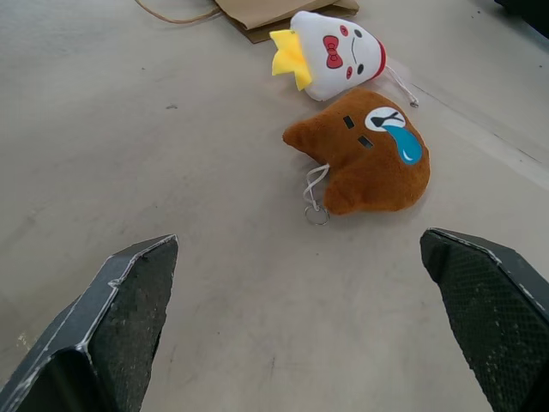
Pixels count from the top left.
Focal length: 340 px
Operator: Which is the closer of the two, pixel 425,88 or pixel 349,287? Answer in JSON.
Robot: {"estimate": "pixel 349,287"}
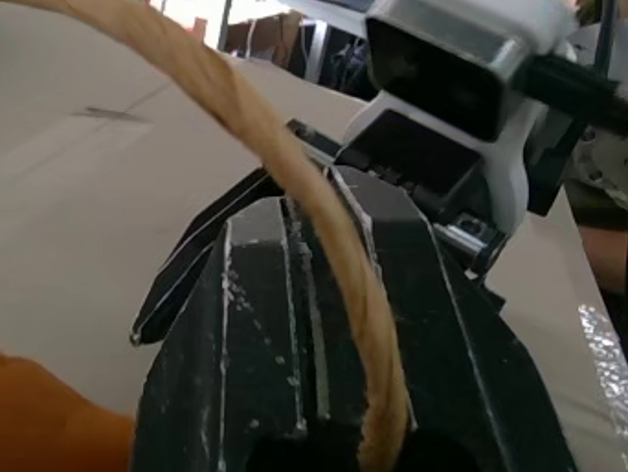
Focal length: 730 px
Operator: Which is the closer of the two, pixel 577,366 or pixel 463,179? Answer in JSON.
Robot: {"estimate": "pixel 463,179"}
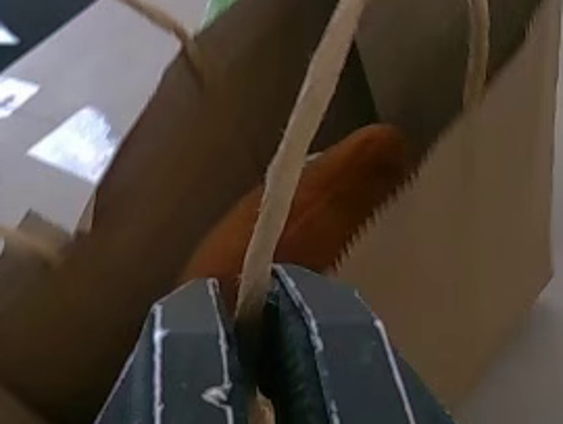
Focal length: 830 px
Operator: Which is the closer of the two, pixel 92,88 or pixel 284,151? Answer in JSON.
Robot: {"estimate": "pixel 284,151"}
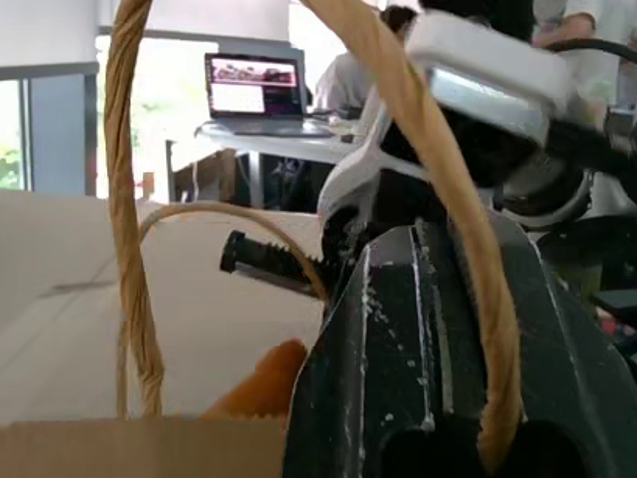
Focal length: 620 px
Operator: Which is the closer of the two, pixel 494,169 or pixel 376,259? Answer in JSON.
Robot: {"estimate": "pixel 376,259"}
